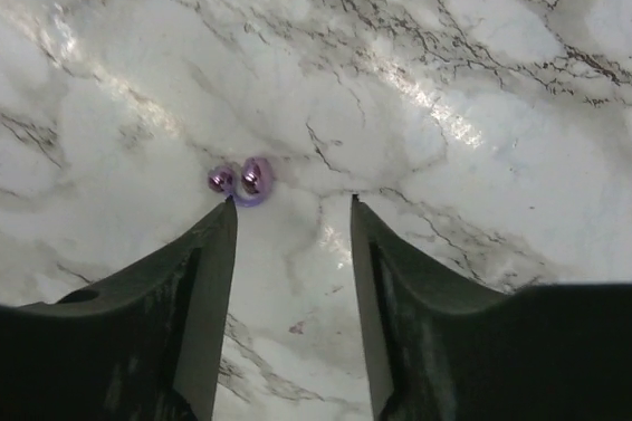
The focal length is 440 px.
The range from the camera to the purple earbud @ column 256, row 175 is 8.1 inches.
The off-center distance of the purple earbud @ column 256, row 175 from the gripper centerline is 0.7 inches to the left.
